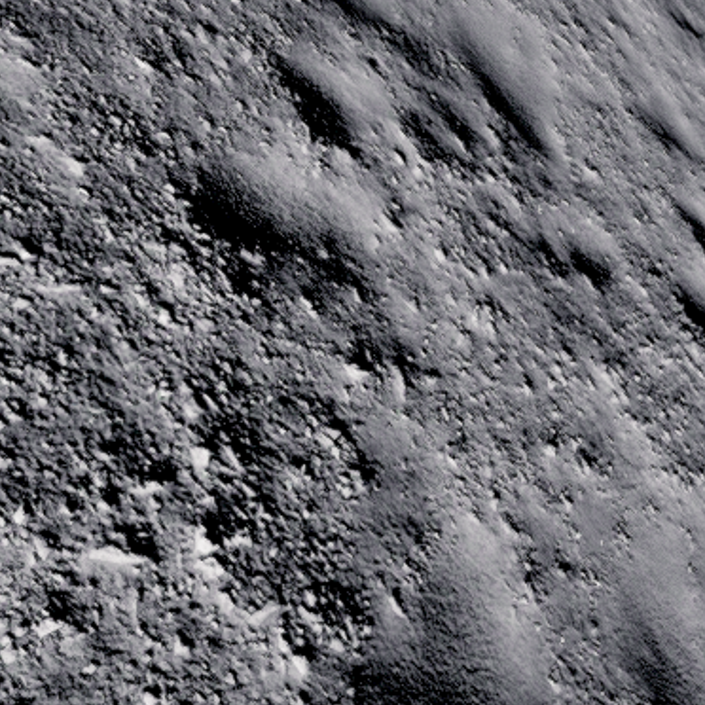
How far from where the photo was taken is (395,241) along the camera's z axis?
11.0ft

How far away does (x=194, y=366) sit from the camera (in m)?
2.37

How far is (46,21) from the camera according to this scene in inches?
96.5

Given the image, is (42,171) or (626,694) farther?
(626,694)

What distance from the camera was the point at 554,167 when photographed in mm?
4679

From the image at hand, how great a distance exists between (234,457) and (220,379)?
310 millimetres

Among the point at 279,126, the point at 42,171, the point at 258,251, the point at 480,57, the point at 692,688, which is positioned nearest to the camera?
the point at 42,171

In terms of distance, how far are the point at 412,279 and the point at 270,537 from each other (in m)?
1.60

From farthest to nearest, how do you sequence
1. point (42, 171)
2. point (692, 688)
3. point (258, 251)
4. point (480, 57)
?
1. point (480, 57)
2. point (692, 688)
3. point (258, 251)
4. point (42, 171)

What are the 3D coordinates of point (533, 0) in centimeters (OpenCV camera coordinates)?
(169, -334, 559)

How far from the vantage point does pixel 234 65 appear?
3052 mm

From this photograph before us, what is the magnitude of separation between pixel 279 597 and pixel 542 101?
14.4 ft

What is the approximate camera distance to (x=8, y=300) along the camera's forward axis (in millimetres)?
2017

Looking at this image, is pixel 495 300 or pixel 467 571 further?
pixel 495 300

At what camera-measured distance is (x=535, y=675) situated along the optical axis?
292 cm

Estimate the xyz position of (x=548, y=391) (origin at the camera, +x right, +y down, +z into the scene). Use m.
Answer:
(1.12, 0.20, 3.69)

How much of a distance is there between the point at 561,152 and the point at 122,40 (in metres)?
3.49

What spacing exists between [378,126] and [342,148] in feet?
1.35

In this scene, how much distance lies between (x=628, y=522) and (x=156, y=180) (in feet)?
10.3

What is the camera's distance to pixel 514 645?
2.90m

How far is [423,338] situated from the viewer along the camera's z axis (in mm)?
3215

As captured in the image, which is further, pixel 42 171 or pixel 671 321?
pixel 671 321

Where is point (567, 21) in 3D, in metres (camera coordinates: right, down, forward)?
(2.09, -3.26, 5.86)
